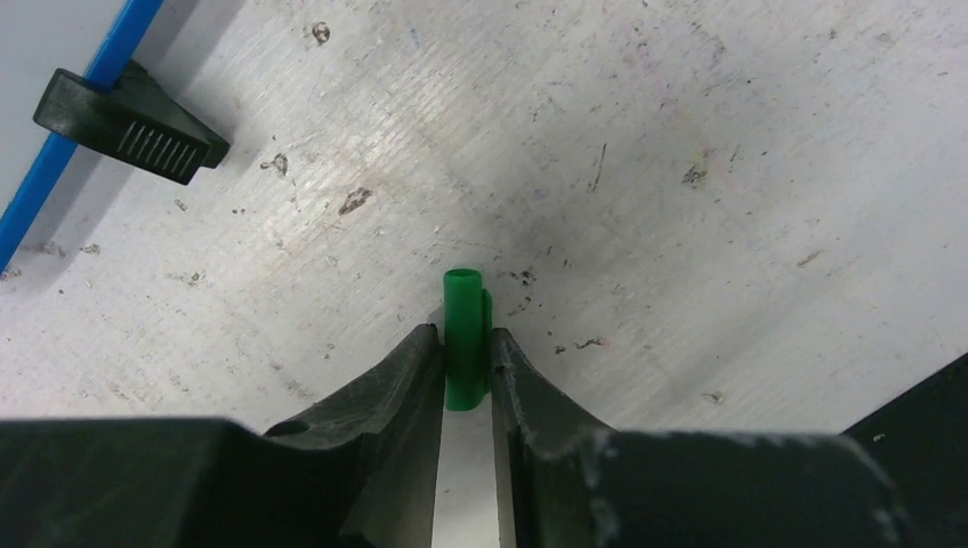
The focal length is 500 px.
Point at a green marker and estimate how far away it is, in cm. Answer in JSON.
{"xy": [465, 293], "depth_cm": 13.9}
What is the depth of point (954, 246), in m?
0.140
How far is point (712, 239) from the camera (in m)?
0.142
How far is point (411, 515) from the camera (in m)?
0.084
